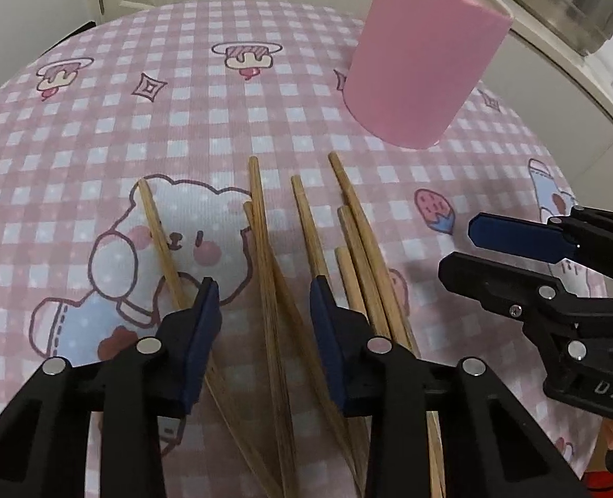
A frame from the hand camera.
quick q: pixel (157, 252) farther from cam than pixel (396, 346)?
yes
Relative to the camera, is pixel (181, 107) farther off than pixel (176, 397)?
yes
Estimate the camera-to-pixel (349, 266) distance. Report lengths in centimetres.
15.1 cm
